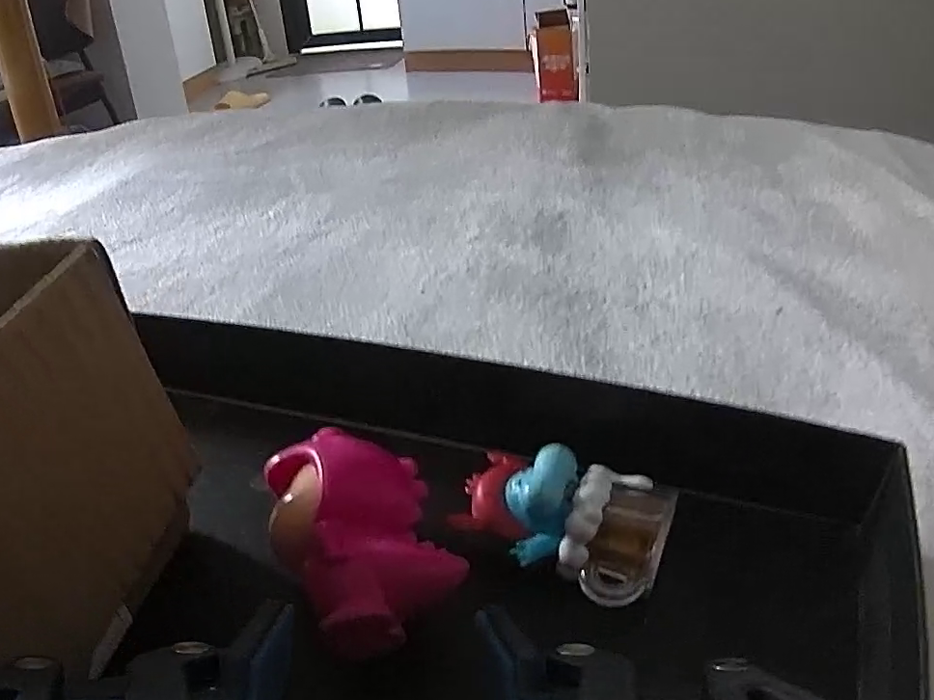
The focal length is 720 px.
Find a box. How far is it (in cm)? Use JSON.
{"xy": [18, 508], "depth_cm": 13.9}
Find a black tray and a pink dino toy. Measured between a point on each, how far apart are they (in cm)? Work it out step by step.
Black tray: at (790, 569), depth ≈ 17.9 cm
Pink dino toy: at (345, 512), depth ≈ 17.8 cm
Difference in the image plane ≈ 12.6 cm
Depth difference = 17.9 - 17.8 = 0.1 cm
Total distance = √(difference in the image plane² + depth difference²) = √(12.6² + 0.1²) = 12.6 cm
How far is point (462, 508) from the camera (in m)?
0.213
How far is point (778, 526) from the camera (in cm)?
18.9
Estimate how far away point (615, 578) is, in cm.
17.7
